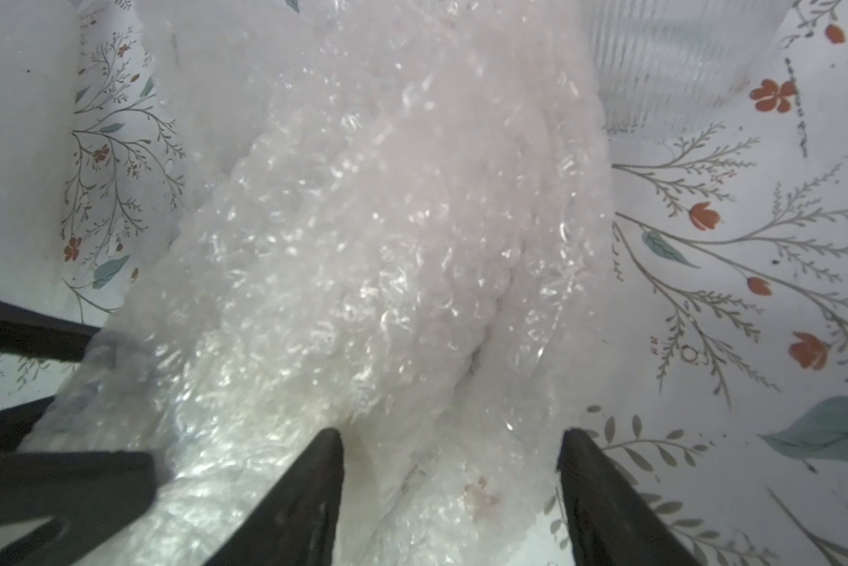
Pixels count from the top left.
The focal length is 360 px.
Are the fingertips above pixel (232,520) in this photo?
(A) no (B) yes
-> B
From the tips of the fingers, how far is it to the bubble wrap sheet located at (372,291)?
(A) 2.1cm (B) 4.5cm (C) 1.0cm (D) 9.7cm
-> B
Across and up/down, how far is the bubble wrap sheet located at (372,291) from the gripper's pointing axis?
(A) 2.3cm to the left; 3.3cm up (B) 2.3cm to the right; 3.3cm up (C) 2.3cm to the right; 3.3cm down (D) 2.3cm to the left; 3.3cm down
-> A
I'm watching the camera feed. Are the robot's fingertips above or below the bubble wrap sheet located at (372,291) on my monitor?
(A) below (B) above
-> A
